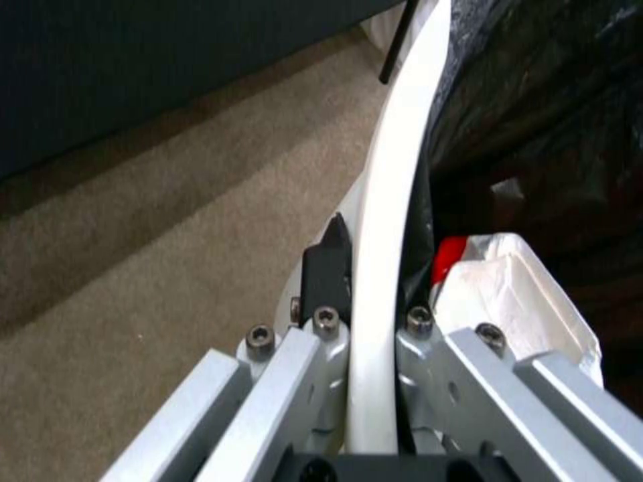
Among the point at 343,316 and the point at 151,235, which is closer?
the point at 343,316

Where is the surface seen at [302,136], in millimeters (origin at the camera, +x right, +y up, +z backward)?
(-38, 158, -670)

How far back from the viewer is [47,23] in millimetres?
244

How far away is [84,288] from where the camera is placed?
44.0 centimetres

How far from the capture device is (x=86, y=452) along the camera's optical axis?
0.367 metres

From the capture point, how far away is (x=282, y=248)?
548 mm

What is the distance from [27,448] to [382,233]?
1.496 ft

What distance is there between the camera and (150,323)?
0.444 m

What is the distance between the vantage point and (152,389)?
41.1 cm

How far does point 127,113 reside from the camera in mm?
323

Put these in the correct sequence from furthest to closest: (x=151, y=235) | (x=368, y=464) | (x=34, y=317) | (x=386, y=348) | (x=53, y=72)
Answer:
(x=151, y=235)
(x=34, y=317)
(x=53, y=72)
(x=386, y=348)
(x=368, y=464)

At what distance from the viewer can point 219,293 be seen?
1.597ft

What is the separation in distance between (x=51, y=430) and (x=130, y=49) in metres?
0.326

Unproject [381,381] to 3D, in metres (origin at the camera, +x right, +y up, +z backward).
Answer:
(0.017, -0.030, -0.094)

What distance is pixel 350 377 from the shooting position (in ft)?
0.313

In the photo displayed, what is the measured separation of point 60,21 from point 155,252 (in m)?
0.281

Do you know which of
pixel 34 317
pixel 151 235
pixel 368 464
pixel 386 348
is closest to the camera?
pixel 368 464

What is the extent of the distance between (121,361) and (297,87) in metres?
0.529

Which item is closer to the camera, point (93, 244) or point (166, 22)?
point (166, 22)

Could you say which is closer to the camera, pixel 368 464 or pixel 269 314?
pixel 368 464

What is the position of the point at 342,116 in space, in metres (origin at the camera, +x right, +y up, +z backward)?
(0.048, 0.206, -0.729)

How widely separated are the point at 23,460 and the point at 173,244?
24.8cm

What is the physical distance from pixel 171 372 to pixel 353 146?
470mm
